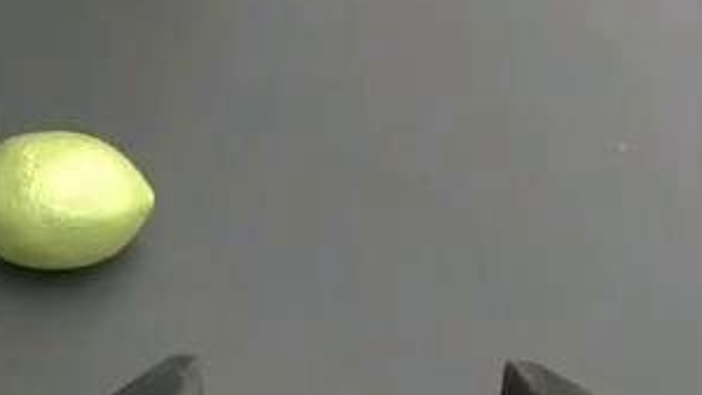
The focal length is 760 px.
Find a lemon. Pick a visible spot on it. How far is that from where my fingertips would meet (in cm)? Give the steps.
Where the fingertips would meet: pixel (365, 388), depth: about 10.9 cm
Lemon: pixel (59, 192), depth: about 24.5 cm
Ahead = object depth - fingertip depth = 24.5 - 10.9 = 13.6 cm
Right of the fingertips: about -8.6 cm
Down from the fingertips: about -4.0 cm
Total distance = sqrt(ahead^2 + right^2 + down^2) = sqrt(13.6^2 + (-8.6)^2 + (-4.0)^2) = 16.6 cm
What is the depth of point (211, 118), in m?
0.323
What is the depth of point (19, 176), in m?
0.244
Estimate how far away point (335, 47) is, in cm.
36.0
